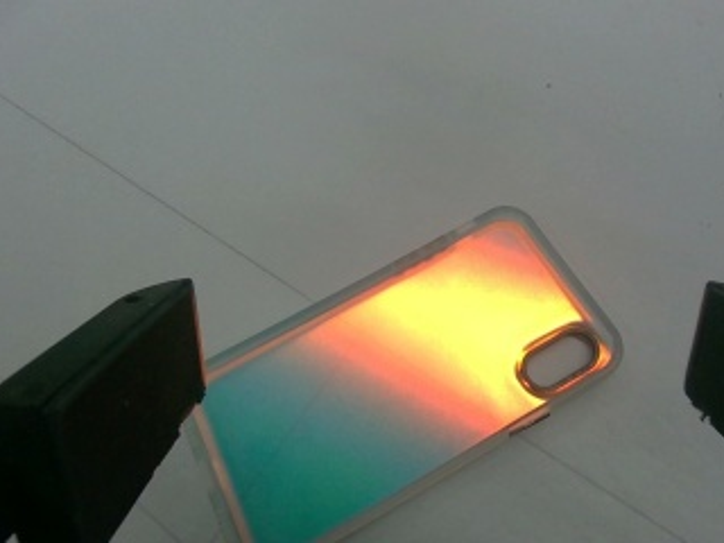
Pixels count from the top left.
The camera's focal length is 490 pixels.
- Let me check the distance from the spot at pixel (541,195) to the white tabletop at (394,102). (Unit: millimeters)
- about 80 millimeters
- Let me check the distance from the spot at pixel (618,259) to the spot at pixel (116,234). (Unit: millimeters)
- about 209 millimeters
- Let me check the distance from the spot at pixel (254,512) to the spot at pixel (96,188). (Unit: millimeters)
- about 157 millimeters
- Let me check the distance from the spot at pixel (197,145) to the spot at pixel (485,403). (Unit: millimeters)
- about 170 millimeters
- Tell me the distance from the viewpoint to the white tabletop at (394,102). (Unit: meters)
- about 0.227 meters
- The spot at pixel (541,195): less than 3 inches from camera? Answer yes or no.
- no
